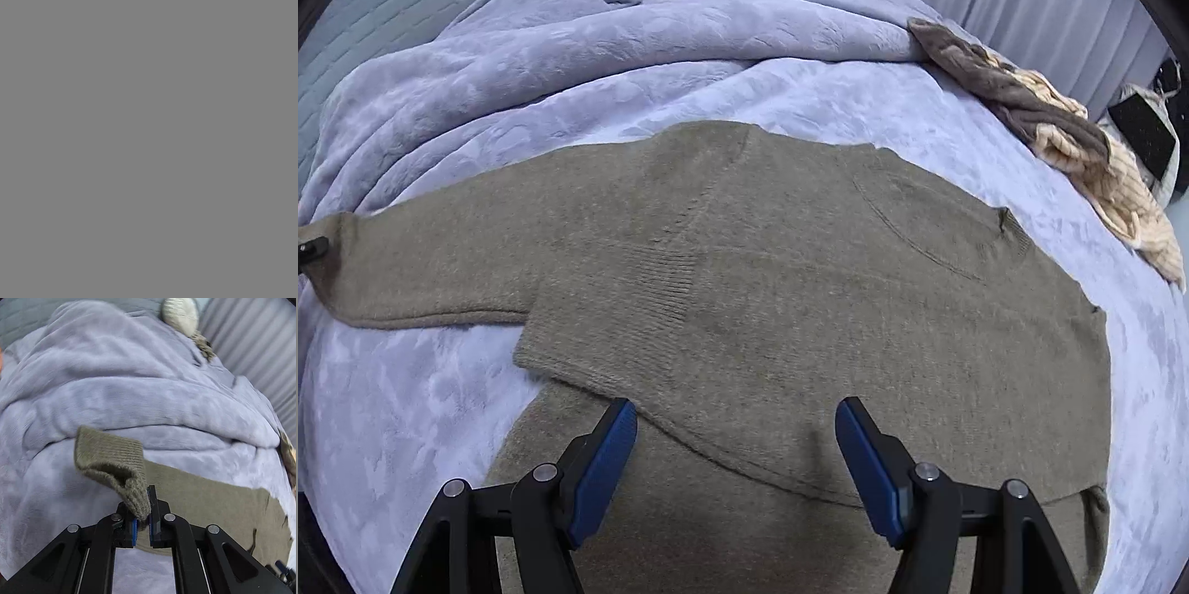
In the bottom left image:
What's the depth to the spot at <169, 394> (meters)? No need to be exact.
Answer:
0.19 meters.
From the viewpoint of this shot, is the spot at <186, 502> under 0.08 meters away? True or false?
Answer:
False.
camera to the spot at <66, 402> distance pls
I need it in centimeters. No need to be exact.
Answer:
14 centimeters.
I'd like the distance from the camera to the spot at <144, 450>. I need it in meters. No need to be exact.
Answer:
0.20 meters.
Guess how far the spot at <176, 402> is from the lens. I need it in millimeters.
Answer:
196 millimeters.
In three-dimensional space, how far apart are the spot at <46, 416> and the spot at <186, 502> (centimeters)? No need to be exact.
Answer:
21 centimeters.
